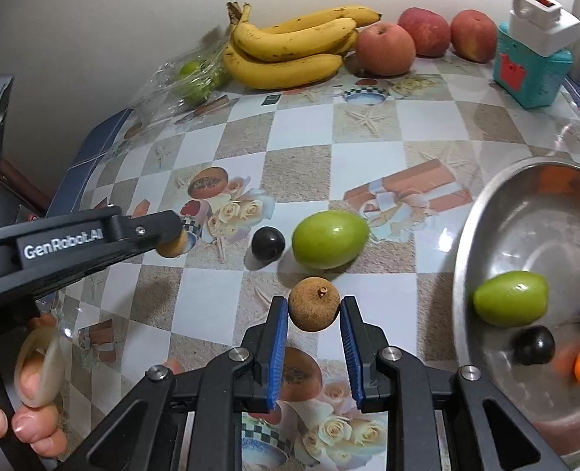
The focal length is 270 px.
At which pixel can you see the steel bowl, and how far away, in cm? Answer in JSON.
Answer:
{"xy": [527, 215], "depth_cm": 14.8}

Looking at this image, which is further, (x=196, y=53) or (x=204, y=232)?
(x=196, y=53)

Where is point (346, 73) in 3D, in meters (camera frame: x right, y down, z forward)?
(0.069, -0.208, 0.288)

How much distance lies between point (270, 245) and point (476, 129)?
0.731 ft

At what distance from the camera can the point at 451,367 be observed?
134mm

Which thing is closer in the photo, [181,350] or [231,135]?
[181,350]

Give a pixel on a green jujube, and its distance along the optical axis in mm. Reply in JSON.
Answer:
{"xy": [330, 238], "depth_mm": 166}

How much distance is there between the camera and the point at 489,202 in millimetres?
139

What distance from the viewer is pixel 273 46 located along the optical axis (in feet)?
0.86

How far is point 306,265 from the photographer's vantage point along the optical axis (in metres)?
0.18

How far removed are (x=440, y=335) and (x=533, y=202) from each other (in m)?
0.14

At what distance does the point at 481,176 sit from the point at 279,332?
0.667 feet

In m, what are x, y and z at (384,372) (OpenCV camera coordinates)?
(0.029, 0.043, 0.072)

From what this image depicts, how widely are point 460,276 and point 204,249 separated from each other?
8.17 inches

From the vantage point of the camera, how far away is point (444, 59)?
10.08 inches

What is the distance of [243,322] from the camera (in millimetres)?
195

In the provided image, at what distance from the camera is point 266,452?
145mm

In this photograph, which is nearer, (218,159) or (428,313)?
(428,313)

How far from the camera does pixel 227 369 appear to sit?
0.239 ft
